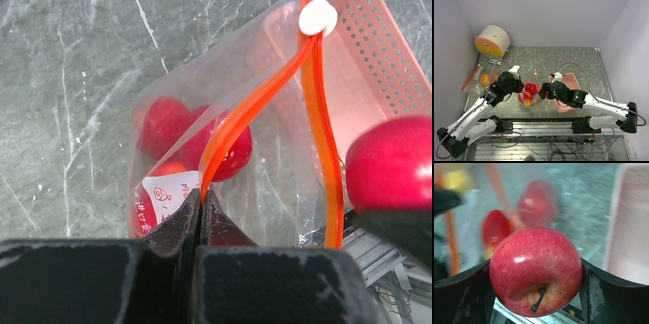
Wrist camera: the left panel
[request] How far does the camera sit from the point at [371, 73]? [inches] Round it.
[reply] ~18 in
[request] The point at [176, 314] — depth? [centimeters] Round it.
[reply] ~6 cm
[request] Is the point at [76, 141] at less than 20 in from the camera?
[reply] Yes
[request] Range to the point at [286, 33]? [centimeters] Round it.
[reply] ~32 cm
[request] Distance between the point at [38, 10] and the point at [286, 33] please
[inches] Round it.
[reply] ~12 in
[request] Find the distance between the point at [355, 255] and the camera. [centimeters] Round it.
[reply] ~42 cm
